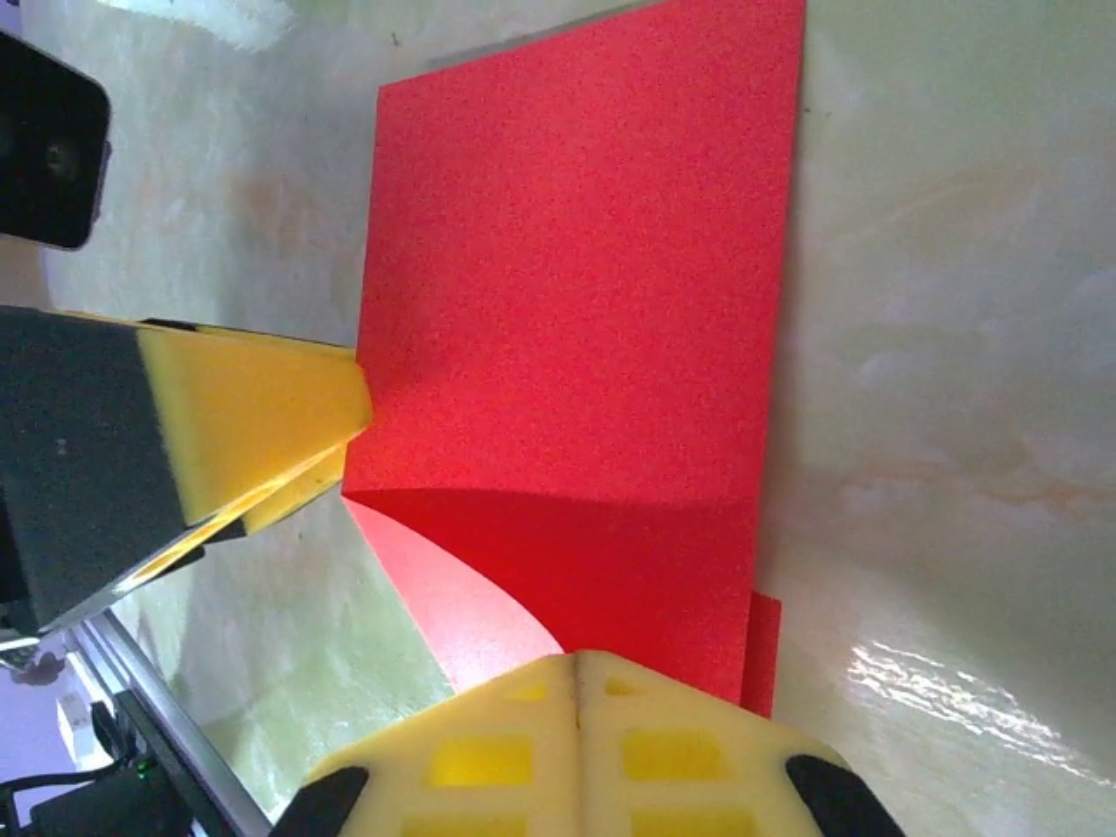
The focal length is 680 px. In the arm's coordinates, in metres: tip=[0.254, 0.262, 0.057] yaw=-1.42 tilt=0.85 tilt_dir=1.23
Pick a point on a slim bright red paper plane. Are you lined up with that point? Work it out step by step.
Slim bright red paper plane: at (579, 187)
Where the gripper would land if lowered straight down: (714, 617)
Error right in the picture ~ -0.029 m
Error up in the picture ~ 0.078 m
Picture right, in the arm's axes = (cos(yaw), sin(yaw)) = (cos(-1.42), sin(-1.42)) = (0.150, -0.989)
Picture up, in the arm's axes = (-sin(yaw), cos(yaw)) = (0.989, 0.150)
Move = error right * picture right + error up * picture up = -0.029 * (0.150, -0.989) + 0.078 * (0.989, 0.150) = (0.073, 0.040) m
Target = tip + move = (0.254, 0.262) + (0.073, 0.040) = (0.327, 0.302) m
Length of the move = sqrt(0.073**2 + 0.040**2) = 0.083 m
Lined up (within 0.02 m)? 0.083 >= 0.02, so no
